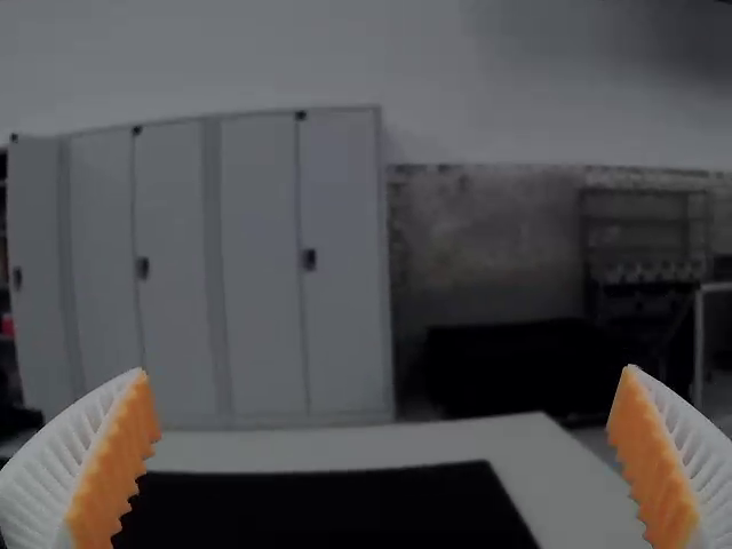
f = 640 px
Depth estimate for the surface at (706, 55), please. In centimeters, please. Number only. 384.7
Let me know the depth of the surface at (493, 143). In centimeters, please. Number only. 393.8
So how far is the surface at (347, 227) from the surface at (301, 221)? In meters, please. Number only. 0.258
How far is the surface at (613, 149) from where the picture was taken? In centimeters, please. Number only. 394.2
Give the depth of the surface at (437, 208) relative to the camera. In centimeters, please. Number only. 401.6
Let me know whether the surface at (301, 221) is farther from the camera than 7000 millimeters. no
